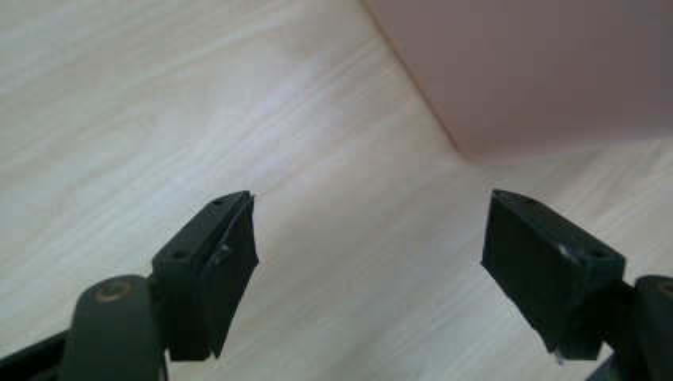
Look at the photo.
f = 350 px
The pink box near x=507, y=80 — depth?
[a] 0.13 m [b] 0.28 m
[a]
